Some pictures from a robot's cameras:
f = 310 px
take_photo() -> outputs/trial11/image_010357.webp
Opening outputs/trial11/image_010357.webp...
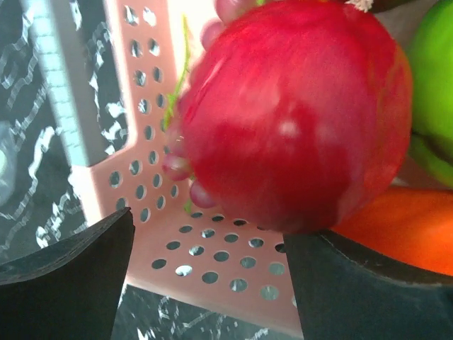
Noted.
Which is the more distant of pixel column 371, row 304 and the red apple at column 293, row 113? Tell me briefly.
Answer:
Probably the red apple at column 293, row 113.
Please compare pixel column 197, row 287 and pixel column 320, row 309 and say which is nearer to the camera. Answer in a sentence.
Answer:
The closer one is pixel column 320, row 309.
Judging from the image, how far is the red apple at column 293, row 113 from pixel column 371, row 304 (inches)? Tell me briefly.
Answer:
Somewhere around 2.0 inches.
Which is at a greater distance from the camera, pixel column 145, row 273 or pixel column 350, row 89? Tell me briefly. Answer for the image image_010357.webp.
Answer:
Probably pixel column 145, row 273.
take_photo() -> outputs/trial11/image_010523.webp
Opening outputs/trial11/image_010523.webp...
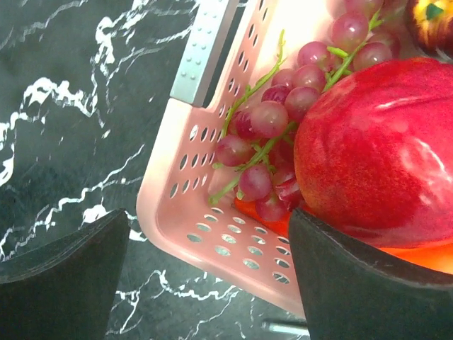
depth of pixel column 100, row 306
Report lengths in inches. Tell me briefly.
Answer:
Approximately 4.2 inches.
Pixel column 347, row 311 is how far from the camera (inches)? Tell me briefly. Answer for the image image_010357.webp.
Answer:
3.1 inches from the camera.
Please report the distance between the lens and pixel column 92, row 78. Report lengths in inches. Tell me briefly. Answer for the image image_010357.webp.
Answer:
About 10.1 inches from the camera.
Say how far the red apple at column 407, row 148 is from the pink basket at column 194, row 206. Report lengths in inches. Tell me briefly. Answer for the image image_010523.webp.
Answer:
About 4.4 inches, straight-line.
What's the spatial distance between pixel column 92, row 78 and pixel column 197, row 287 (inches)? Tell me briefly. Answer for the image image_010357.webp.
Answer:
roughly 8.0 inches
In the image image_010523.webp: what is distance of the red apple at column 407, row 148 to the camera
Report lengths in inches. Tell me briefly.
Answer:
About 3.9 inches.
